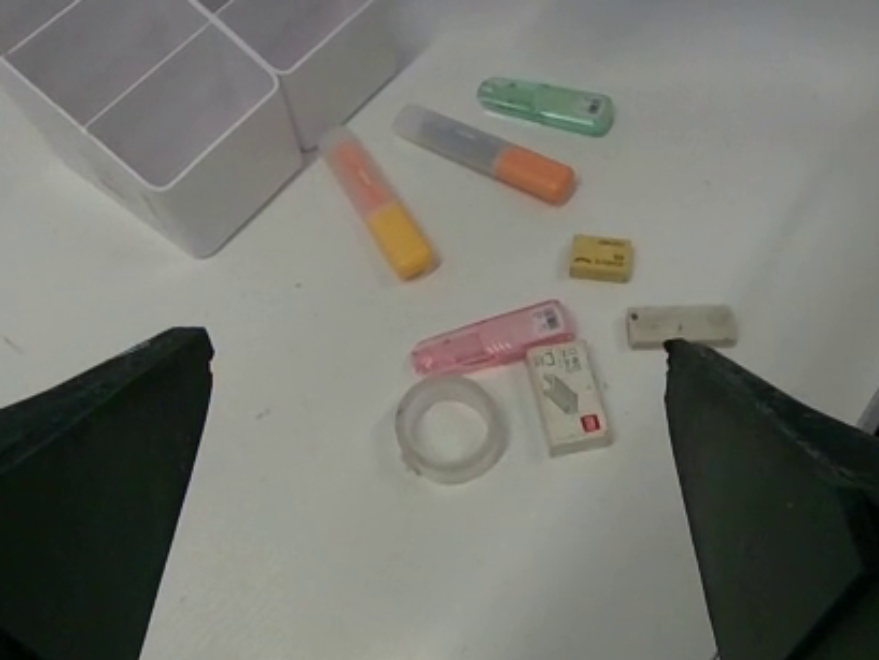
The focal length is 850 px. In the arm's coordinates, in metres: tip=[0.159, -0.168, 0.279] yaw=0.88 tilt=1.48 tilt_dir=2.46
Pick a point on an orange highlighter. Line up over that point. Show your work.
Orange highlighter: at (396, 233)
Spot straight below the gripper: (482, 641)
Error right in the image ~ -0.047 m
Error up in the image ~ 0.208 m
Image right, in the arm's axes = (cos(yaw), sin(yaw)) = (cos(0.88), sin(0.88)) = (0.637, 0.771)
Image up, in the arm's axes = (-sin(yaw), cos(yaw)) = (-0.771, 0.637)
Move = error right * image right + error up * image up = -0.047 * (0.637, 0.771) + 0.208 * (-0.771, 0.637) = (-0.190, 0.096) m
Goal = tip + move = (0.159, -0.168) + (-0.190, 0.096) = (-0.031, -0.072) m
Length of the move = sqrt((-0.190)**2 + 0.096**2) = 0.213 m
Lined up before the move (within 0.02 m)? 0.213 >= 0.02, so no
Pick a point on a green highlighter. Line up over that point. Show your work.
Green highlighter: at (564, 108)
Spot straight below the gripper: (482, 641)
Error right in the image ~ 0.050 m
Error up in the image ~ 0.300 m
Image right, in the arm's axes = (cos(yaw), sin(yaw)) = (cos(0.88), sin(0.88)) = (0.637, 0.771)
Image up, in the arm's axes = (-sin(yaw), cos(yaw)) = (-0.771, 0.637)
Move = error right * image right + error up * image up = 0.050 * (0.637, 0.771) + 0.300 * (-0.771, 0.637) = (-0.199, 0.230) m
Goal = tip + move = (0.159, -0.168) + (-0.199, 0.230) = (-0.040, 0.062) m
Length of the move = sqrt((-0.199)**2 + 0.230**2) = 0.304 m
Lined up before the move (within 0.02 m)? 0.304 >= 0.02, so no
